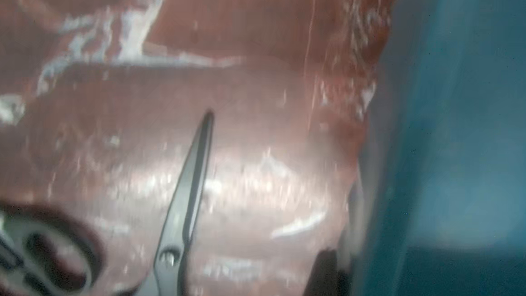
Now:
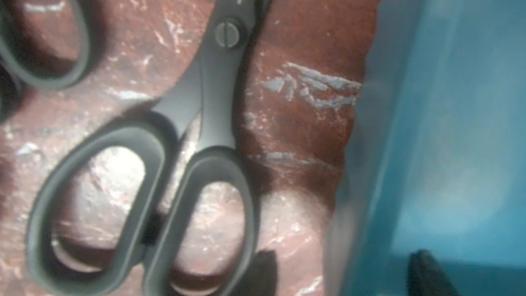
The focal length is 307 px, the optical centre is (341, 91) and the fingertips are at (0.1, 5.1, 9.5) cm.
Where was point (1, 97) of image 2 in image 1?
out of view
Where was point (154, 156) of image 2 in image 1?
out of view
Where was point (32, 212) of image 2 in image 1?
out of view
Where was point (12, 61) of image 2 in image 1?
[52, 286]
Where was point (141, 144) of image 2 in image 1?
out of view
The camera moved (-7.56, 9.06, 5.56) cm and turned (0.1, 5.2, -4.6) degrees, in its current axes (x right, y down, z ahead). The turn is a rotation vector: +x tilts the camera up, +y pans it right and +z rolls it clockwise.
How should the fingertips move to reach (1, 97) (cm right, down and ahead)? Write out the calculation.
Match in image 1: out of view, so can't triangulate
Depth by eye ≈ 9.0 cm
Right of the camera = (x − centre x) × depth / focal length = (1 − 341) × 9.0 / 307 = -10.0 cm
Down from the camera = (y − centre y) × depth / focal length = (97 − 91) × 9.0 / 307 = 0.2 cm
Offset = (right, down, depth) − fingertips = (-10.0, 0.2, 9.0) − (0.1, 5.1, 9.5) = (-10.1, -4.9, -0.5) cm
Would the fingertips close on that exact spot? no
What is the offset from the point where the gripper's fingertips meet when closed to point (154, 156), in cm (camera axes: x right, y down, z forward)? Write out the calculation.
Match in image 1: out of view, so can't triangulate
Depth by eye ≈ 10.0 cm
Right of the camera = (x − centre x) × depth / focal length = (154 − 341) × 10.0 / 307 = -6.1 cm
Down from the camera = (y − centre y) × depth / focal length = (156 − 91) × 10.0 / 307 = 2.1 cm
Offset = (right, down, depth) − fingertips = (-6.1, 2.1, 10.0) − (0.1, 5.1, 9.5) = (-6.2, -3.0, 0.5) cm
Would the fingertips close on that exact spot? no
